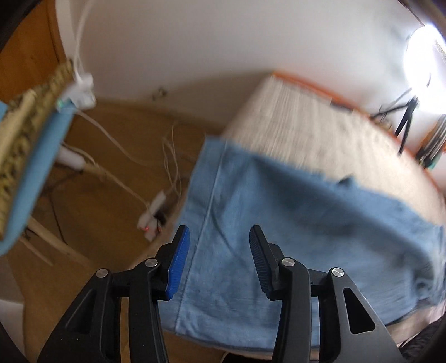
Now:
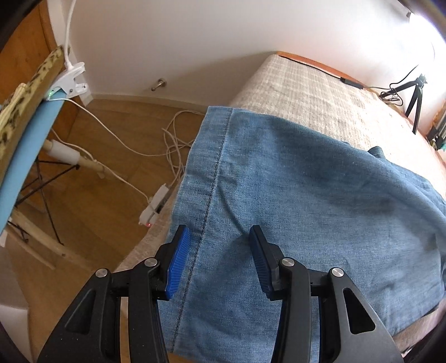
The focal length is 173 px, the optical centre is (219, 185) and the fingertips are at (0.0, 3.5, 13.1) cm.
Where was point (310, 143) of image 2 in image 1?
[284, 179]
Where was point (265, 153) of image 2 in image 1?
[248, 184]
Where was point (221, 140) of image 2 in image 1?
[215, 171]
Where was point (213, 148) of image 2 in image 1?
[209, 179]
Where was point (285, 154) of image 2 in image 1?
[263, 186]
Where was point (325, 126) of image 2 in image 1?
[305, 154]
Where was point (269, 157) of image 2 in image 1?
[251, 188]
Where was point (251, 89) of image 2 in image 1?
[244, 118]
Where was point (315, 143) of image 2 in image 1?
[288, 179]
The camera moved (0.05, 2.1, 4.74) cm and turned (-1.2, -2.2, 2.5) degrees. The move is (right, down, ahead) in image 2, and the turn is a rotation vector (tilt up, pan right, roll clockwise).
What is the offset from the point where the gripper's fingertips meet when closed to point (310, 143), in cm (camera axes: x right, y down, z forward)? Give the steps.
Match in image 1: (284, 179)
Lens distortion: too large to triangulate
Depth by eye ~ 14.1 cm
Right of the camera ~ 8.5 cm
Down from the camera ~ -3.9 cm
From the fingertips = (right, down, depth) - fingertips = (8.5, -3.9, 14.1) - (0.0, 3.5, 13.1) = (8.5, -7.4, 1.0) cm
Would closing now pinch that exact spot? no
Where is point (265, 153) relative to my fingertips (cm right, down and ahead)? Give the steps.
Match in image 1: (248, 184)
Lens distortion: small
With the camera's turn undone = (248, 184) rotated by (1.2, 2.2, -2.5) degrees = (255, 179)
Parallax in y = 179 - 153 = 26 px
Pixels from centre = 179 - 185 = -6 px
Depth = (focal length * move down - pixels from centre * move ahead) / parallax = (173 * 2.1 - (-6) * 4.74) / 26 = (363.3 - (-28.44)) / 26 = 391.74 / 26 = 15.1 cm
Right of the camera ~ 4.1 cm
Down from the camera ~ -2.9 cm
From the fingertips = (right, down, depth) - fingertips = (4.1, -2.9, 15.1) - (0.0, 3.5, 13.1) = (4.1, -6.4, 2.0) cm
Would closing now pinch that exact spot? no
